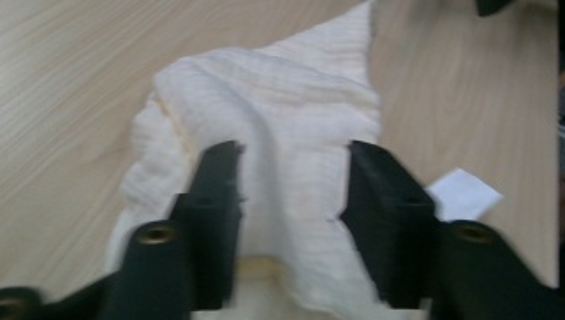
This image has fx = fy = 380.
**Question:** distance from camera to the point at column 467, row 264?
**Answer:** Approximately 0.064 metres.

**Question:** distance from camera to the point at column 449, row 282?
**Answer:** Approximately 0.065 metres.

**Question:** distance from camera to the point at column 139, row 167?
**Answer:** Approximately 0.191 metres.

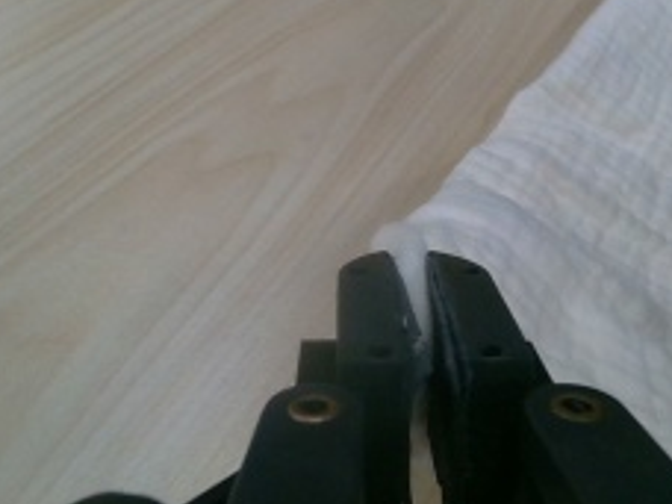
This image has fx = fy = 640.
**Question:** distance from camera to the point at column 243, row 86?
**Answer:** Approximately 0.214 metres.

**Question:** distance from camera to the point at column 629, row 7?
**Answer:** Approximately 0.271 metres.

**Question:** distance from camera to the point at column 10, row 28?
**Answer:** Approximately 0.209 metres.

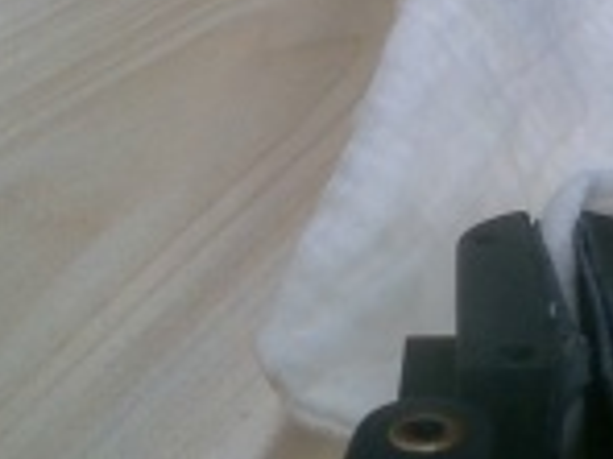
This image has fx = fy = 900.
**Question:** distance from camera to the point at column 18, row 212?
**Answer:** Approximately 0.187 metres.

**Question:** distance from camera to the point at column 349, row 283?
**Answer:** Approximately 0.153 metres.

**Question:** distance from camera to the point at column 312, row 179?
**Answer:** Approximately 0.197 metres.

